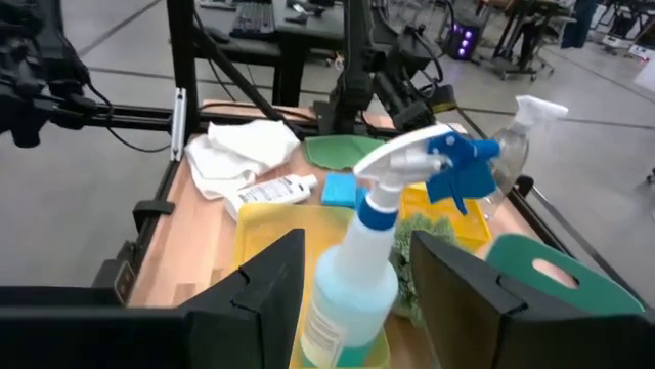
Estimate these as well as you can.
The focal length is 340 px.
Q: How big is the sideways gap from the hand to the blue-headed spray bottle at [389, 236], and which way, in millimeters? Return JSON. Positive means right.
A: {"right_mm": 40}
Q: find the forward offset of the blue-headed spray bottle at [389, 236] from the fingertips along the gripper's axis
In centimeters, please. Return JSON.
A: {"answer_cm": 15.4}
